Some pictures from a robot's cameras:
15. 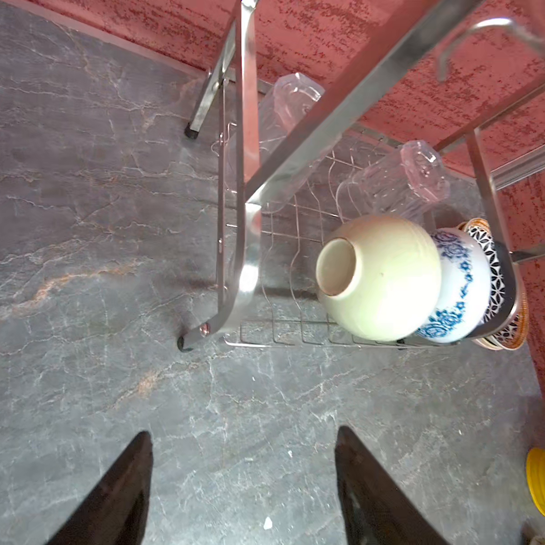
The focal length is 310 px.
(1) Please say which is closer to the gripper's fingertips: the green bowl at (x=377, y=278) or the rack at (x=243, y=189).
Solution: The rack.
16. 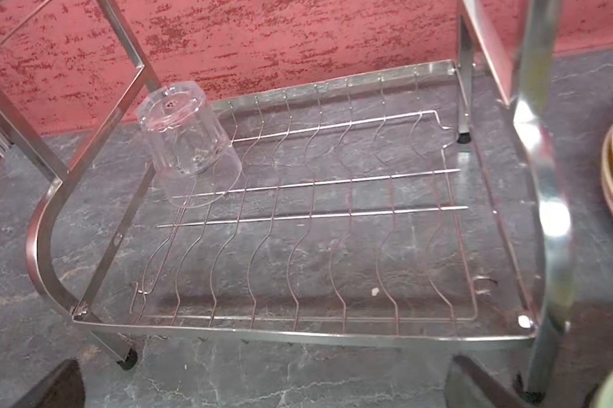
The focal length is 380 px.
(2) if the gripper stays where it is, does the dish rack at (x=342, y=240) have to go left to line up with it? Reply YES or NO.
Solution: YES.
